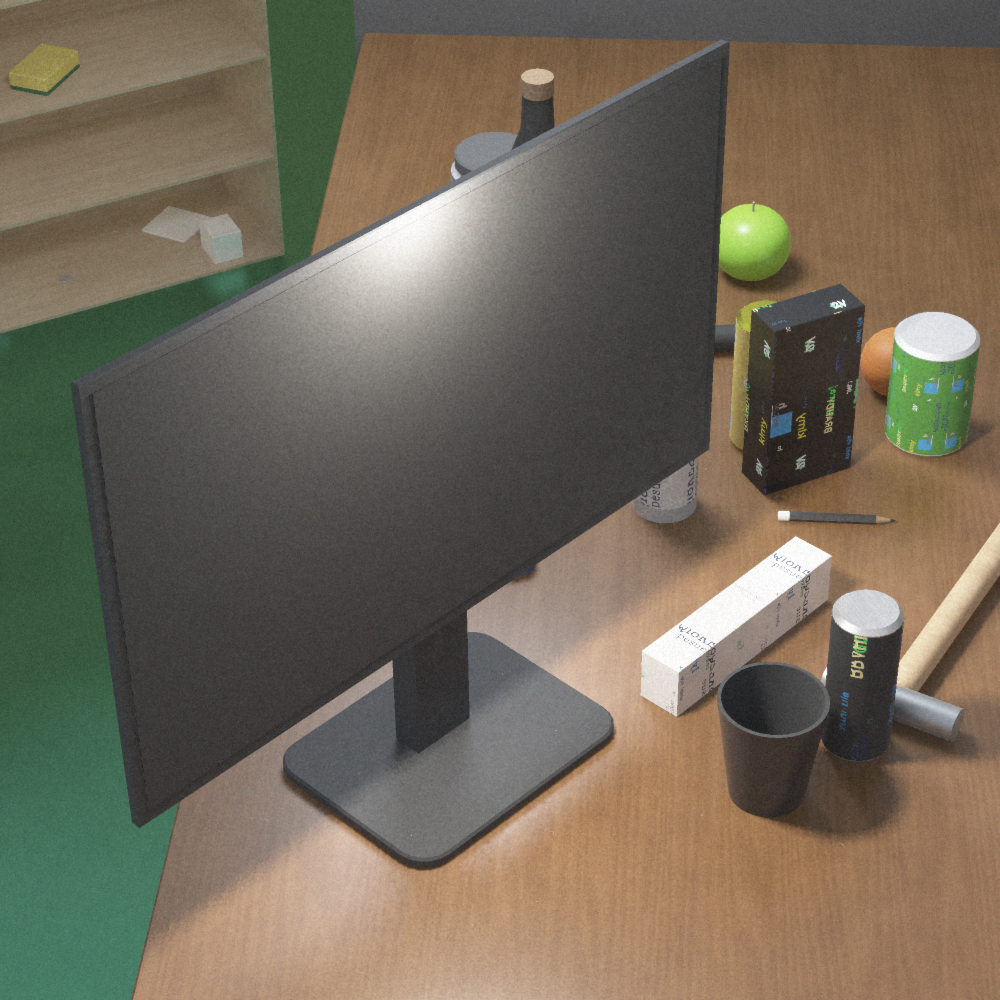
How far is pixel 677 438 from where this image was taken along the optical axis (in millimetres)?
1985

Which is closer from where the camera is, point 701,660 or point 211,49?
point 701,660

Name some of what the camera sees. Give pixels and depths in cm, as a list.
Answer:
- can (931, 384): 218.3 cm
- box (802, 388): 213.9 cm

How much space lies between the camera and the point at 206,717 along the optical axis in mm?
1700

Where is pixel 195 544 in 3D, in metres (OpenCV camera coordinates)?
(-0.195, 0.028, 1.614)

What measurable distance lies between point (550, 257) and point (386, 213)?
2.732 ft

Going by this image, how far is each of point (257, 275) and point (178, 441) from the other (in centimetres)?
252.0

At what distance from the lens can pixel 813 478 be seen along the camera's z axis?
2.209 m

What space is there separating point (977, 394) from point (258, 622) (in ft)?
2.871

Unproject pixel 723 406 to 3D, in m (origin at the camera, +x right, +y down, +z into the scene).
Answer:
(0.203, -0.085, 2.298)

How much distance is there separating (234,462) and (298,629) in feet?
0.562

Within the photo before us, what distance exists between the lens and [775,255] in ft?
7.952

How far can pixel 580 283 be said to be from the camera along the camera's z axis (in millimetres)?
1799

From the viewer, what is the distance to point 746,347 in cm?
217.3

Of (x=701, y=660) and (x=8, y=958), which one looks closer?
(x=701, y=660)

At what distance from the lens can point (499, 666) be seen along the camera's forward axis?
200.6 centimetres

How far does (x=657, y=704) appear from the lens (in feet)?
6.500

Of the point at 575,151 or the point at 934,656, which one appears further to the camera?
the point at 934,656
